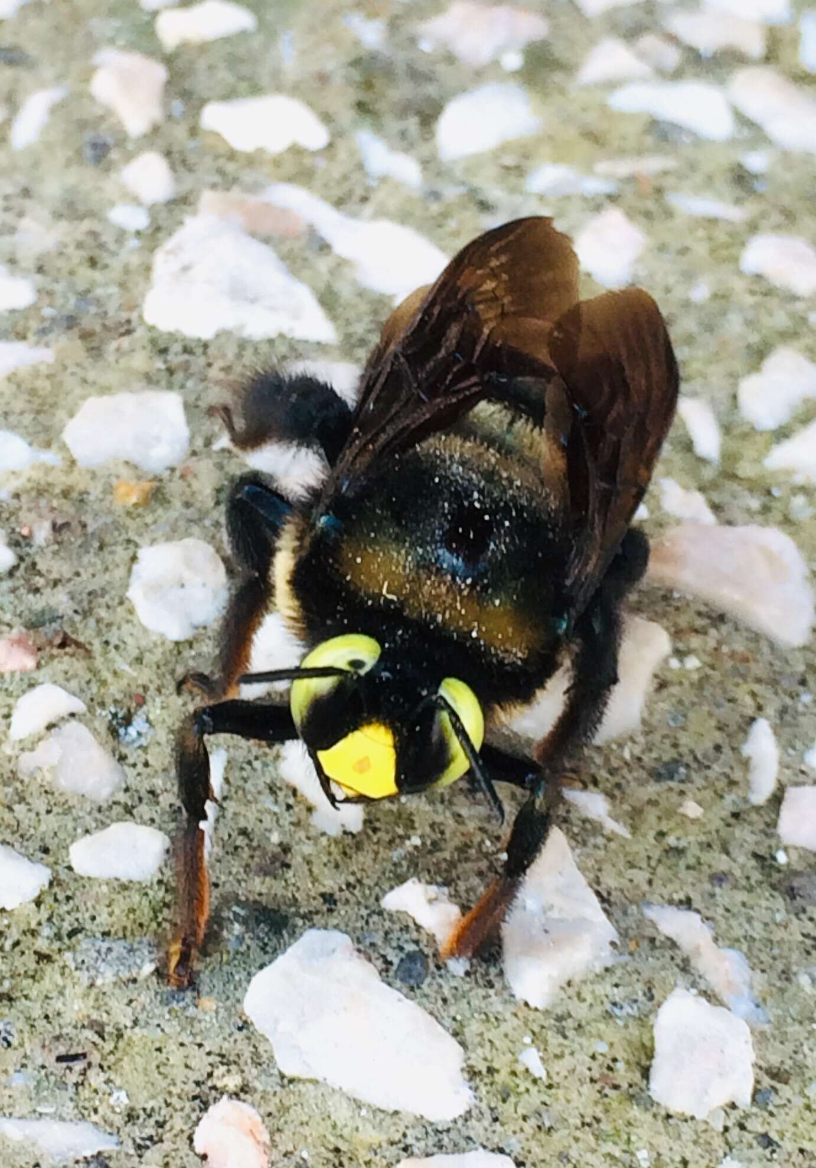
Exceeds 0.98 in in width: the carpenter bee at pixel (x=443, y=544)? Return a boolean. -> false
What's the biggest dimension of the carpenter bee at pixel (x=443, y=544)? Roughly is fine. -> 1 in
